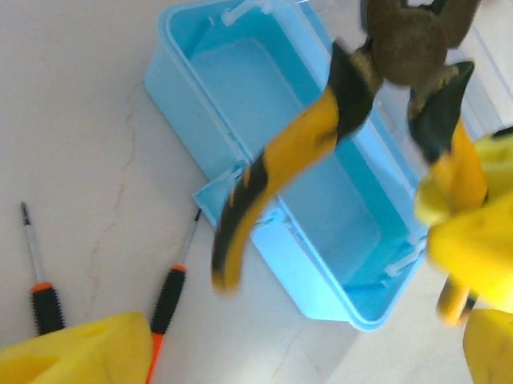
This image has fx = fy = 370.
If you cut the picture in two and binned the half with the pliers @ (409, 40), which half, left or right, did you bin?
A: left B: right
B

Reading the picture downward from its upper edge, which comes last, the pliers @ (409, 40) or the thin screwdriver shaft @ (40, 277)?
A: the thin screwdriver shaft B: the pliers
A

If this photo were printed on thin paper and held up to a light, would the thin screwdriver shaft @ (40, 277) look to the right or left of the pliers @ (409, 40) when seen from the front?
A: left B: right
A

Going from the bottom of the image toward the top, which do you get to later: the thin screwdriver shaft @ (40, 277) or the pliers @ (409, 40)?
A: the pliers B: the thin screwdriver shaft
A

